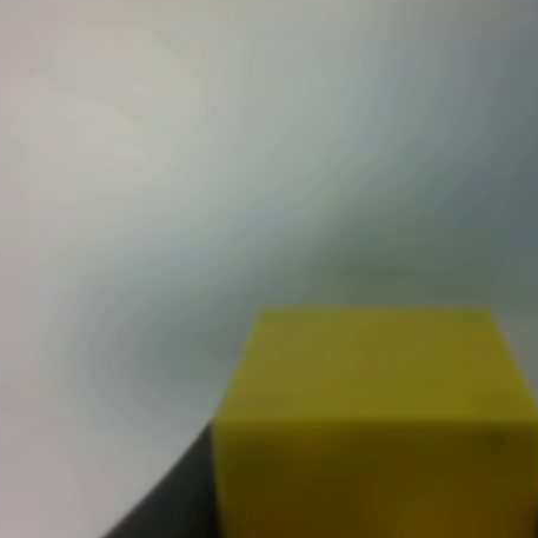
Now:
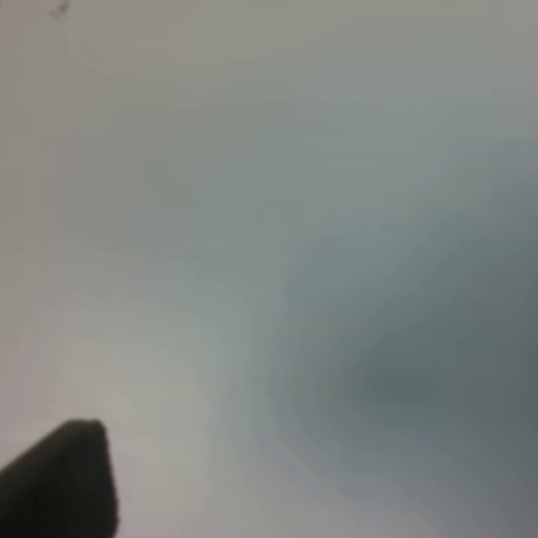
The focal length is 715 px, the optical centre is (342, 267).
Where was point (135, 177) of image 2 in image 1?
out of view
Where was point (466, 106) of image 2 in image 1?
out of view
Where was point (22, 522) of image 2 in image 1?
on the gripper
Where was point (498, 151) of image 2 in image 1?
out of view
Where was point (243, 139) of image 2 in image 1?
out of view
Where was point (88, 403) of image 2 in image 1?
out of view
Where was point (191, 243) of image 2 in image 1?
out of view
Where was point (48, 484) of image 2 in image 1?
on the gripper
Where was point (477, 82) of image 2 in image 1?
out of view
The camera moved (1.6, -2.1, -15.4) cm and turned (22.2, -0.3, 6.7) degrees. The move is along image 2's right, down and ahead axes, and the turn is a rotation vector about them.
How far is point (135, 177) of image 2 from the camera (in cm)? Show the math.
In image 1: out of view, so can't triangulate
Estimated depth ≈ 29.4 cm
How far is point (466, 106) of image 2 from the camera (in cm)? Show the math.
In image 1: out of view, so can't triangulate
Estimated depth ≈ 30.7 cm
